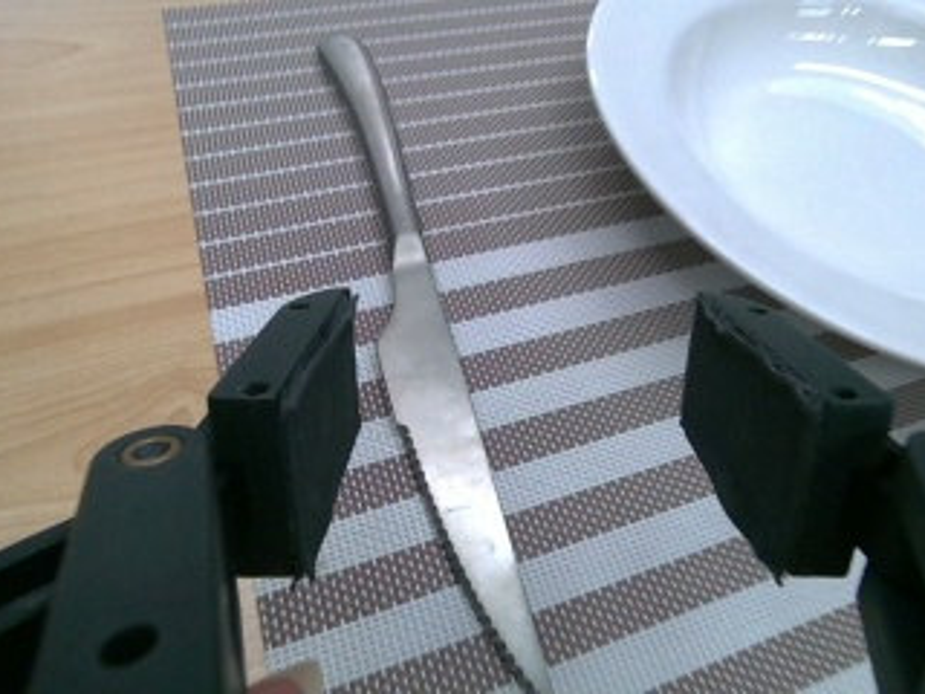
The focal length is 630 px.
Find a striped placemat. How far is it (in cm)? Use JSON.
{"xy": [550, 218], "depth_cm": 20.6}
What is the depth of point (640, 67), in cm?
20.2
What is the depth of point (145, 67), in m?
0.228
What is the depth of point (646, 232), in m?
0.207
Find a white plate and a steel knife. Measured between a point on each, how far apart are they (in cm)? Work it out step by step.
White plate: at (883, 160), depth: about 22.8 cm
Steel knife: at (429, 377), depth: about 16.8 cm
Gap in the image plane: about 17.9 cm
Depth gap = 22.8 - 16.8 = 6.0 cm
Distance = sqrt(gap in the image plane^2 + depth gap^2) = sqrt(17.9^2 + 6.0^2) = 18.9 cm
